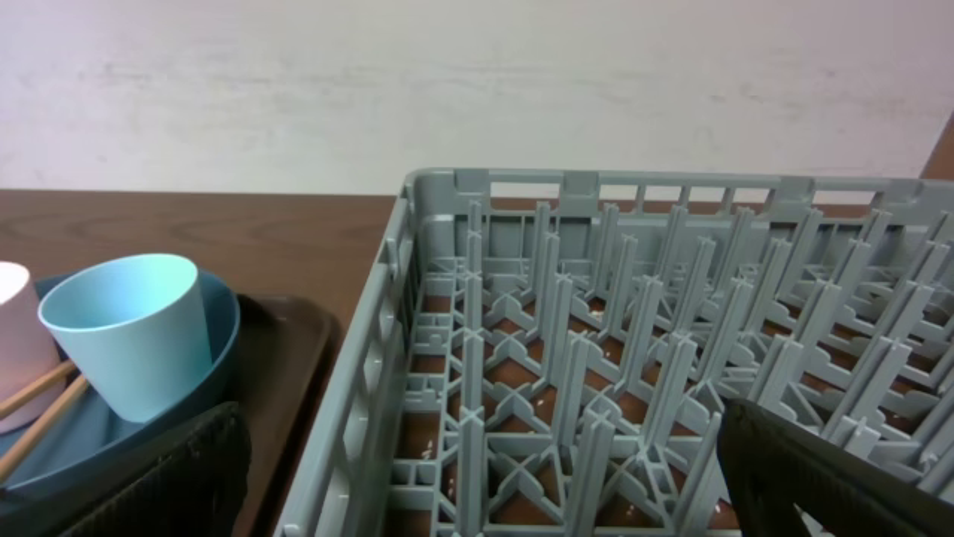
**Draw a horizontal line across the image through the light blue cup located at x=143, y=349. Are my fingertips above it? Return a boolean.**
False.

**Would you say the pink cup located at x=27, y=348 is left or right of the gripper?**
Left, no doubt.

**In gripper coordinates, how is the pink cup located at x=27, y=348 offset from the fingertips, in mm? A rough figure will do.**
The TCP reaches the pink cup located at x=27, y=348 after a tool-frame translation of 256 millimeters left, 86 millimeters down and 157 millimeters forward.

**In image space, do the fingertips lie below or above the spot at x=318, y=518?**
The fingertips appear above the spot at x=318, y=518 in the shot.

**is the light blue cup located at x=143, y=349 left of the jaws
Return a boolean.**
True

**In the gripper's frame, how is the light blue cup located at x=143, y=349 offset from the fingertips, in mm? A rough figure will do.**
You'd move 178 millimeters left, 77 millimeters down and 143 millimeters forward.

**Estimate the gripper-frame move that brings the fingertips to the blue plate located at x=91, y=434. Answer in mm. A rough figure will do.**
Measured from the fingertips in the end effector's frame, the blue plate located at x=91, y=434 lies 229 millimeters left, 139 millimeters down and 145 millimeters forward.

